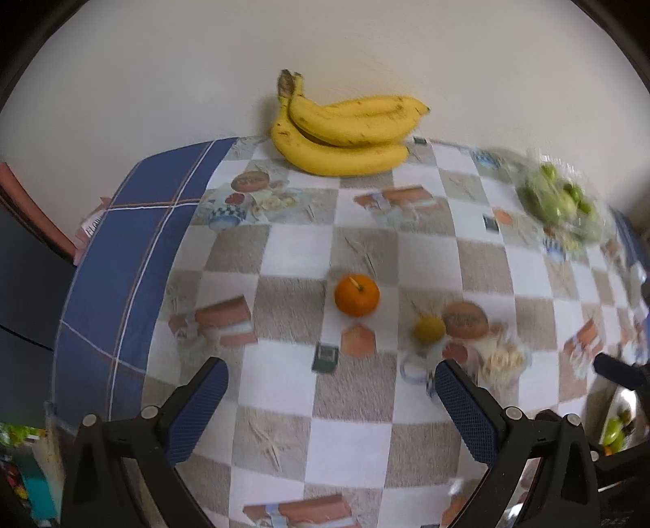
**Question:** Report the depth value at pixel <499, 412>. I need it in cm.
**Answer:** Approx. 6.4cm

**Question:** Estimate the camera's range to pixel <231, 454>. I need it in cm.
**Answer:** Approx. 17.2cm

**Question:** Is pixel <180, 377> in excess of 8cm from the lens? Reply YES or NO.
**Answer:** YES

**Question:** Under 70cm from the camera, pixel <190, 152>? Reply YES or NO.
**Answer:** YES

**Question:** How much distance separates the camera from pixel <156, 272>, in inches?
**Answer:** Approx. 9.8in

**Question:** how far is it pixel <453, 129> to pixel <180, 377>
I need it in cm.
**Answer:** Approx. 49.0cm

